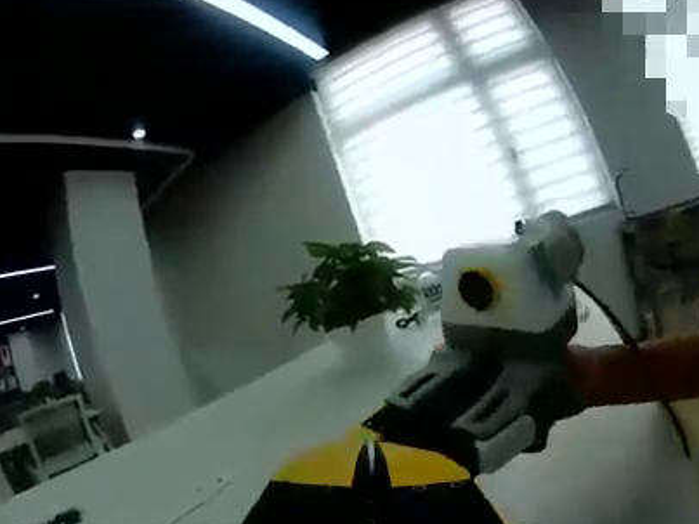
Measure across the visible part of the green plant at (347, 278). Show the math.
Real span ≈ 21.6 cm
Edges: (347, 243), (347, 327)
Span in pixels = 327 - 243 = 84 px
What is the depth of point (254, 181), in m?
2.769
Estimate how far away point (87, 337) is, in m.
2.046
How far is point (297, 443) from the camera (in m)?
0.543
